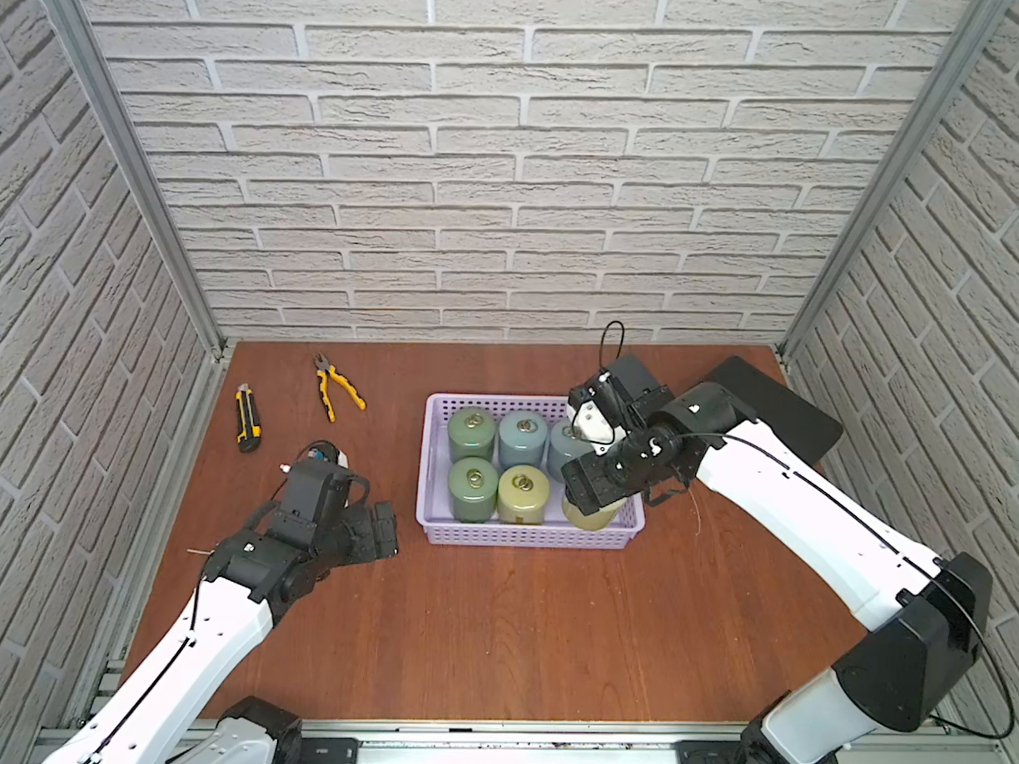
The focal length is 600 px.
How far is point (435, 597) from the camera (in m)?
0.91
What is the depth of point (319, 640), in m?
0.86
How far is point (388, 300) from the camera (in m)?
1.18
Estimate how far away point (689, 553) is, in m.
0.95
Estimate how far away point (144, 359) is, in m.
1.00
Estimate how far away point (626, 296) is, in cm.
118.0
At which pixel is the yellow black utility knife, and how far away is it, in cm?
(249, 434), 106.8 cm
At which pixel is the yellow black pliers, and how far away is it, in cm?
(325, 370), 116.3 cm
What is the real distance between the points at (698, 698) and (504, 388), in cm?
60.1
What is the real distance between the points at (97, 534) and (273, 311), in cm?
52.0
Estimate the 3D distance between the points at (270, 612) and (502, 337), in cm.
83.3
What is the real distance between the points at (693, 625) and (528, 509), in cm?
29.0
